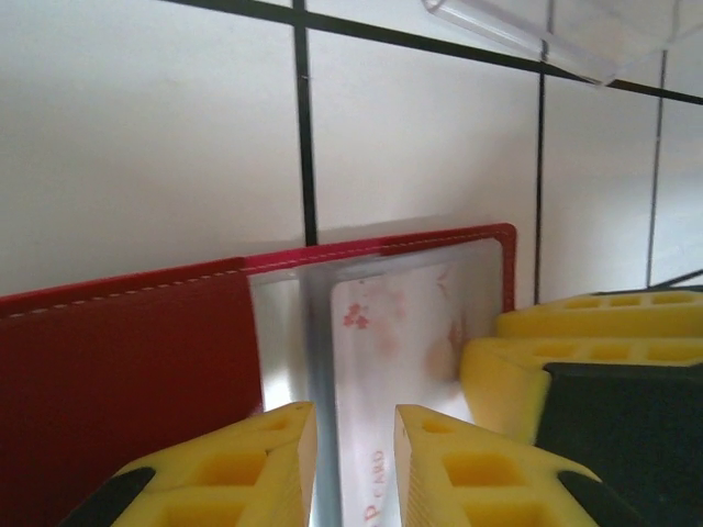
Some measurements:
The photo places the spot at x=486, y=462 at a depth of 71 millimetres.
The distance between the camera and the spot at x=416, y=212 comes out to 133 millimetres.
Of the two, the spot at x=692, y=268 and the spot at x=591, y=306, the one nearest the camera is the spot at x=591, y=306.
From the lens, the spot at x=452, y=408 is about 135 millimetres away.
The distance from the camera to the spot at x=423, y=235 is 134 millimetres.
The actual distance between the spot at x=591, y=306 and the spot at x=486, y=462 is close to 87 millimetres.
